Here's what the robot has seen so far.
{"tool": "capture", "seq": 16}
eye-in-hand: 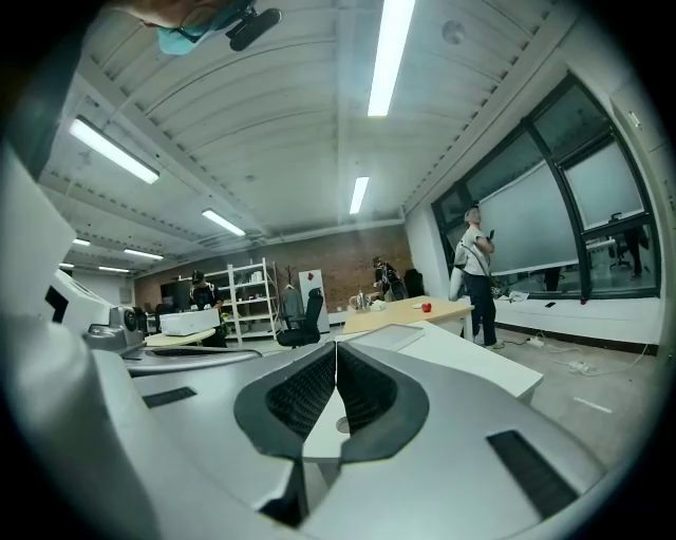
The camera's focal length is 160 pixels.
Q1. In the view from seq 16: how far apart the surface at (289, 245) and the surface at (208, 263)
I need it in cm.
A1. ~282 cm

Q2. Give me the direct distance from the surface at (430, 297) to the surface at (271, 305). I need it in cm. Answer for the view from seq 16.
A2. ~372 cm

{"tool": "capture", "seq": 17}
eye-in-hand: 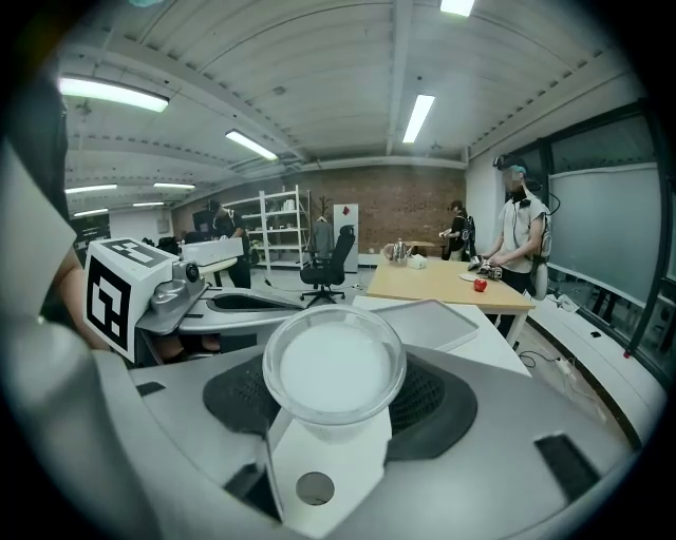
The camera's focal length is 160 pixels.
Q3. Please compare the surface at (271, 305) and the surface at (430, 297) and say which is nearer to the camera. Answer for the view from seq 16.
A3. The surface at (430, 297)

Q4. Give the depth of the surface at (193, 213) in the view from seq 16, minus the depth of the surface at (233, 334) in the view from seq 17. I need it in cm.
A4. 240 cm

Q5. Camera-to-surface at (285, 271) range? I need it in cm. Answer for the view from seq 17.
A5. ~386 cm

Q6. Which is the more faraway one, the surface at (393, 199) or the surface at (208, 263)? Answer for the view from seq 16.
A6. The surface at (208, 263)

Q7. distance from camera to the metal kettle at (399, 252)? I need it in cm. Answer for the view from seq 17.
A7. ~131 cm

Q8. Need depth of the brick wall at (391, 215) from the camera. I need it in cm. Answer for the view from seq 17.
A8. ~358 cm

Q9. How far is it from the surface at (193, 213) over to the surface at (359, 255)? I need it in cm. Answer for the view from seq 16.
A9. ~404 cm

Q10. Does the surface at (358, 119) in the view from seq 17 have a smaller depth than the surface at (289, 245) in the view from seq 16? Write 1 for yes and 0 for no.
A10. 1

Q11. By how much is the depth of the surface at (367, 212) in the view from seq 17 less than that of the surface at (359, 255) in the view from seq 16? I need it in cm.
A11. 64 cm

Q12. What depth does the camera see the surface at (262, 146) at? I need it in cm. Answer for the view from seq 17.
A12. ~220 cm

